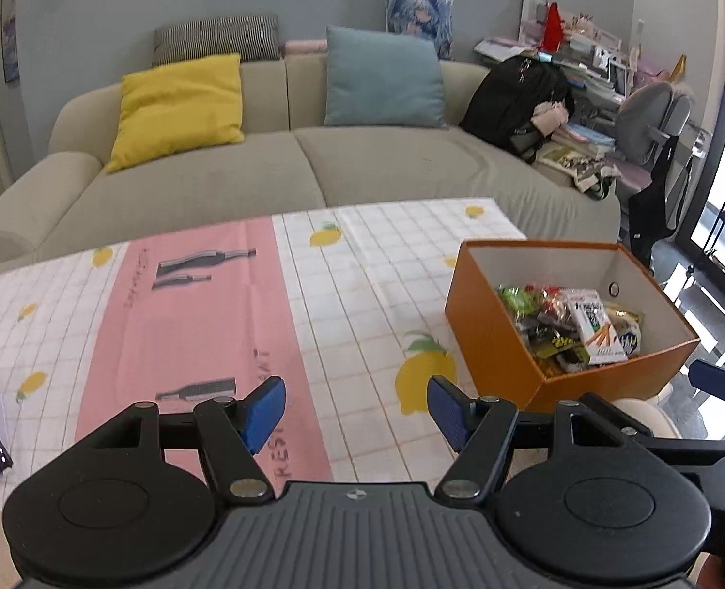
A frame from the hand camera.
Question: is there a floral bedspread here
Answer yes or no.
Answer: no

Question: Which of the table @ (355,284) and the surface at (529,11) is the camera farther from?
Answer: the surface at (529,11)

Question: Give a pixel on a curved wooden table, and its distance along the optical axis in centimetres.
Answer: curved wooden table not visible

